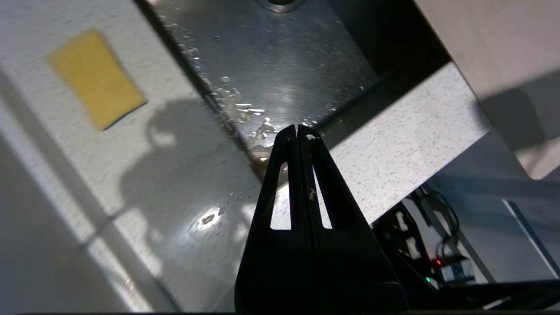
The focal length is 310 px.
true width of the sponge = 5.8 cm.
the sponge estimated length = 10.2 cm.
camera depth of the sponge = 34.0 cm.
